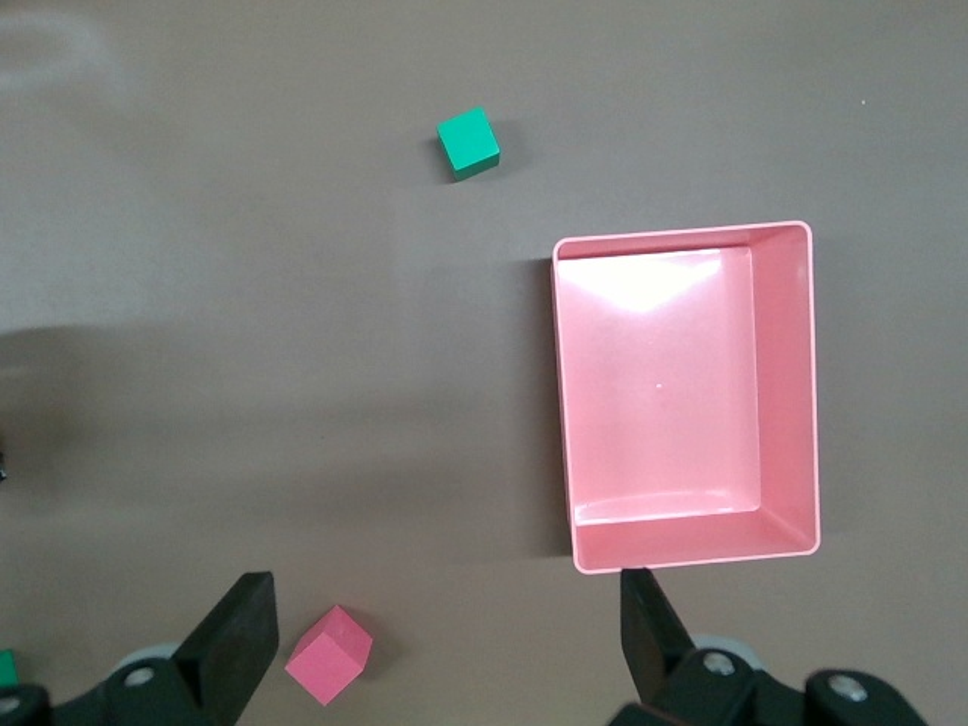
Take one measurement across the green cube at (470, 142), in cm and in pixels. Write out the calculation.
Real size ≈ 5.1 cm
Edge pixels: (446, 153), (493, 133)
Size in pixels = √((493 − 446)² + (153 − 133)²) = 51 px
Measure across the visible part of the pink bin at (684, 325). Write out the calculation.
Real size ≈ 25.0 cm
Edge pixels: (561, 406), (814, 388)
Size in pixels = √((814 − 561)² + (406 − 388)²) = 254 px
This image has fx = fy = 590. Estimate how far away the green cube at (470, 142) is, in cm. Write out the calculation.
Distance from the camera = focal length × real size / size in pixels = 590 × 5.1 / 51 = 59.0 cm
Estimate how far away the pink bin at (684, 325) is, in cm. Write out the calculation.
Distance from the camera = focal length × real size / size in pixels = 590 × 25.0 / 254 = 58.1 cm
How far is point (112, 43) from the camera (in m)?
0.603
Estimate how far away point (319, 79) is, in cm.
61.0
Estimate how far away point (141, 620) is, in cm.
66.6
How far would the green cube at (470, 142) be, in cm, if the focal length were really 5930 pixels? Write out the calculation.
Distance from the camera = focal length × real size / size in pixels = 5930 × 5.1 / 51 = 593.0 cm
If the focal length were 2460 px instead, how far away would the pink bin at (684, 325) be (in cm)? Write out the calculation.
Distance from the camera = focal length × real size / size in pixels = 2460 × 25.0 / 254 = 242.1 cm
